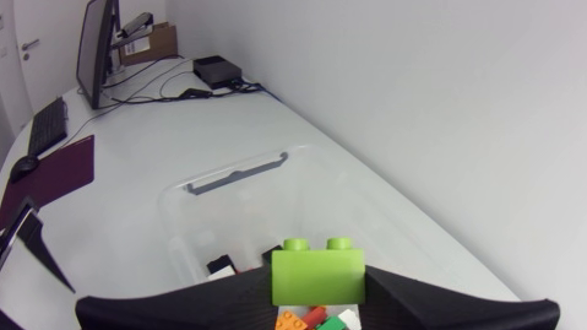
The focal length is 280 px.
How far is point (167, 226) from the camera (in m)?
0.215
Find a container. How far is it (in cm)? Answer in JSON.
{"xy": [237, 178], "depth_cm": 29.3}
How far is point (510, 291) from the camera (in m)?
0.401
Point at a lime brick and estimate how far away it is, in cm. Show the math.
Position in the image: (318, 275)
Endpoints: (316, 249), (316, 306)
Size in pixels = 306 − 249 = 57 px
True size ≈ 2.0 cm
Distance from the camera = focal length × true size ÷ size in pixels = 280 × 2.0 ÷ 57 = 9.8 cm
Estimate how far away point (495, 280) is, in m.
0.419
